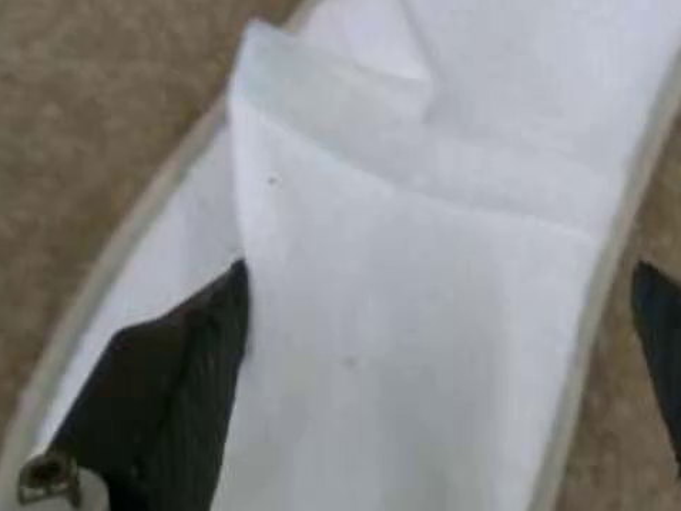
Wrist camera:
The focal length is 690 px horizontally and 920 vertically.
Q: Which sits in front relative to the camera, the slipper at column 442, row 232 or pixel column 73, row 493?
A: pixel column 73, row 493
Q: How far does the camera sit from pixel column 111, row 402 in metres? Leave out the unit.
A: 0.093
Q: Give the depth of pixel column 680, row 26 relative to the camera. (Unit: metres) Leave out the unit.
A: 0.182
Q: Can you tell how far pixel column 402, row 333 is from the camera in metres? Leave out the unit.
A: 0.159
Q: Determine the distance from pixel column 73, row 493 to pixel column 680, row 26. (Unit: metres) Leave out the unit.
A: 0.172
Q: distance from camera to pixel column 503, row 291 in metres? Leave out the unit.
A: 0.162
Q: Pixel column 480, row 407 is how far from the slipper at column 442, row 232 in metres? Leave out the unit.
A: 0.032
